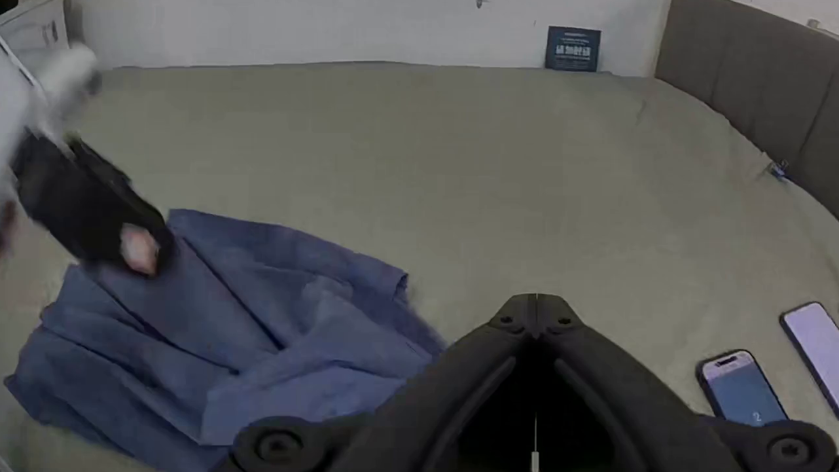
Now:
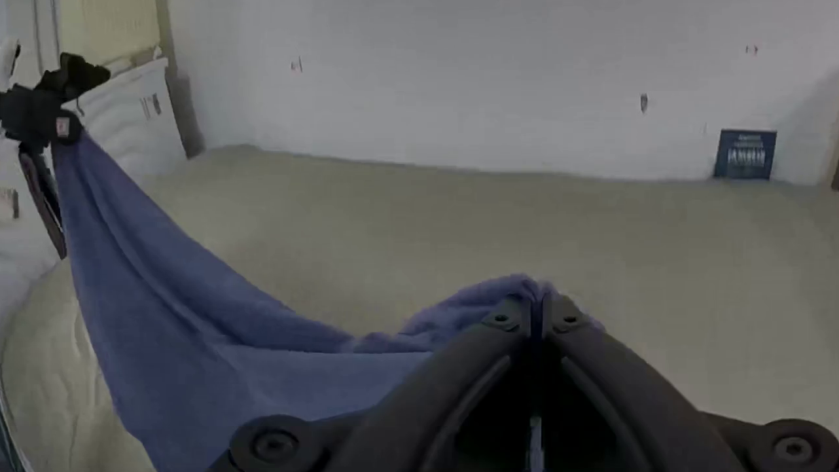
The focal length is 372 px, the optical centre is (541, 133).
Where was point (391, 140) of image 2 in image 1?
[263, 42]
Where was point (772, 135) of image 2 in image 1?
[597, 33]
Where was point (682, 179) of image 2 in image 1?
[513, 67]
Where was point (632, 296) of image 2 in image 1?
[455, 125]
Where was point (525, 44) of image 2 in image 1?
out of view
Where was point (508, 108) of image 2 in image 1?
[364, 6]
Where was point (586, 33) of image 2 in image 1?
out of view
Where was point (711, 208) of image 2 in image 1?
[536, 83]
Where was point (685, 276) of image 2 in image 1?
[503, 116]
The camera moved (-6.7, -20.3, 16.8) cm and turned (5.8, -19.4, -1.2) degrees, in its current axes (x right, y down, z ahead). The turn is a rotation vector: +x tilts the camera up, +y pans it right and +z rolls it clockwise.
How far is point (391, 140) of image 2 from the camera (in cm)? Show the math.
Same point in image 1: (263, 42)
Lens distortion: too large to triangulate
Depth ≈ 99.4 cm
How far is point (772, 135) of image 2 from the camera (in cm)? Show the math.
Same point in image 1: (597, 33)
Lens distortion: too large to triangulate
Depth ≈ 89.4 cm
